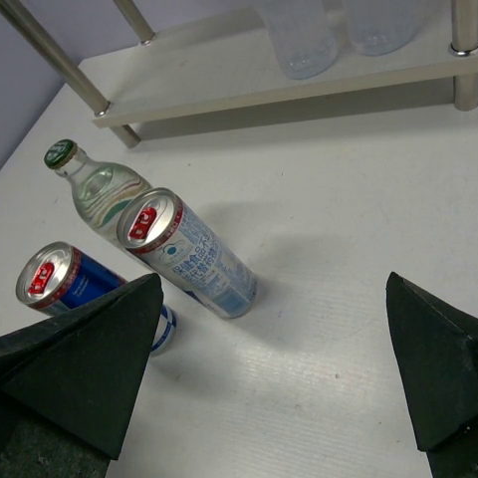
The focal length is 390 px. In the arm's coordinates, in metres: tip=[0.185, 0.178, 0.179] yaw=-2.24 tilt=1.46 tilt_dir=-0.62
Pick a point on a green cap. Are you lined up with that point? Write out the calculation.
Green cap: at (62, 151)
Going straight down, the gripper lands at: (372, 386)
Error right in the image ~ -0.185 m
Error up in the image ~ 0.150 m
Image right, in the arm's axes = (cos(yaw), sin(yaw)) = (cos(-2.24), sin(-2.24)) = (-0.620, -0.784)
Image up, in the arm's axes = (-sin(yaw), cos(yaw)) = (0.784, -0.620)
Move = error right * image right + error up * image up = -0.185 * (-0.620, -0.784) + 0.150 * (0.784, -0.620) = (0.232, 0.052) m
Target = tip + move = (0.185, 0.178) + (0.232, 0.052) = (0.417, 0.230) m
Length of the move = sqrt(0.232**2 + 0.052**2) = 0.238 m
Lined up (within 0.02 m)? 0.238 >= 0.02, so no
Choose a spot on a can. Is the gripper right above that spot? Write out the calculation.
Can: at (159, 229)
Going straight down, the gripper lands at: (372, 386)
Error right in the image ~ -0.107 m
Error up in the image ~ 0.082 m
Image right, in the arm's axes = (cos(yaw), sin(yaw)) = (cos(-2.24), sin(-2.24)) = (-0.620, -0.784)
Image up, in the arm's axes = (-sin(yaw), cos(yaw)) = (0.784, -0.620)
Move = error right * image right + error up * image up = -0.107 * (-0.620, -0.784) + 0.082 * (0.784, -0.620) = (0.131, 0.033) m
Target = tip + move = (0.185, 0.178) + (0.131, 0.033) = (0.316, 0.211) m
Length of the move = sqrt(0.131**2 + 0.033**2) = 0.135 m
Lined up (within 0.02 m)? 0.135 >= 0.02, so no
